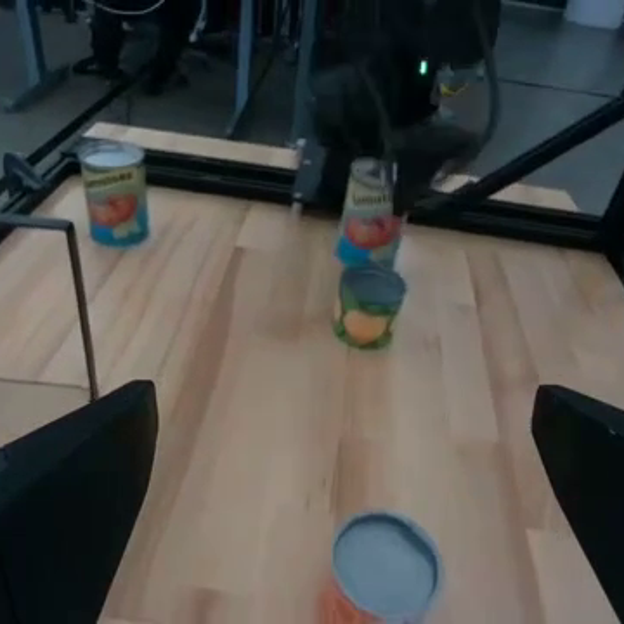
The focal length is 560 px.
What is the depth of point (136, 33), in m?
3.26
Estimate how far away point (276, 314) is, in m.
0.57
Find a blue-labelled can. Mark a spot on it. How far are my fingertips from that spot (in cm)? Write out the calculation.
Where the fingertips would meet: pixel (359, 416), depth: about 11.0 cm
Blue-labelled can: pixel (370, 231), depth: about 57.0 cm
Forward = object depth - fingertip depth = 57.0 - 11.0 = 46.0 cm
Right of the fingertips: about 5.4 cm
Down from the fingertips: about -10.7 cm
Distance = sqrt(forward^2 + right^2 + down^2) = sqrt(46.0^2 + 5.4^2 + (-10.7)^2) = 47.5 cm
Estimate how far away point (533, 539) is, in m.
0.40
